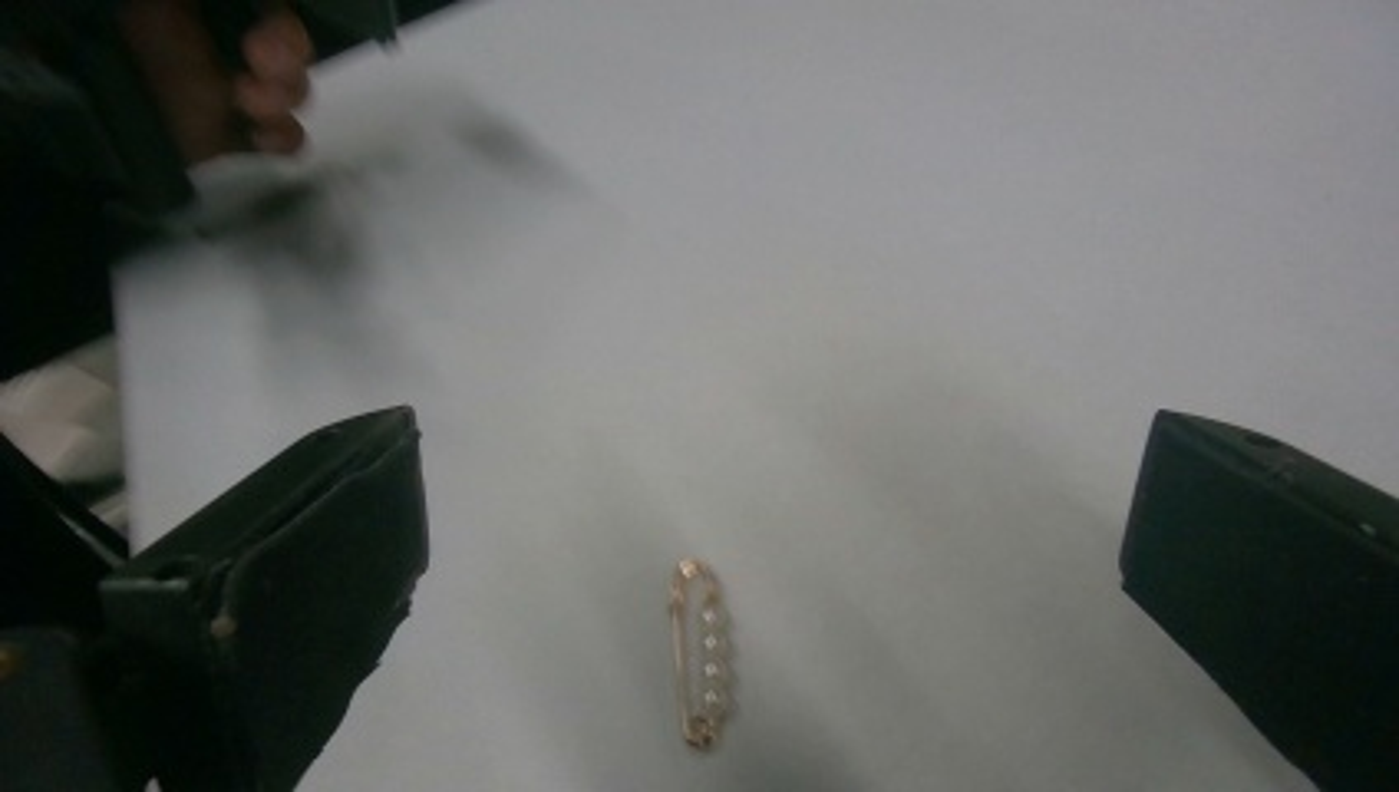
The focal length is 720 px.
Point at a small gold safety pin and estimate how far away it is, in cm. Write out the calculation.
Pixel: (701, 674)
Edges: (697, 561), (708, 749)
Span in the image = √((708 - 697)² + (749 - 561)²) = 188 px
True span ≈ 4.0 cm
Depth = focal length · true span / span in the image = 720 · 4.0 / 188 = 15.3 cm
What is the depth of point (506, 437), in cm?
20.3
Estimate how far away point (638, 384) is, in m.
0.20
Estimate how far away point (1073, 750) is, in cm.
12.7
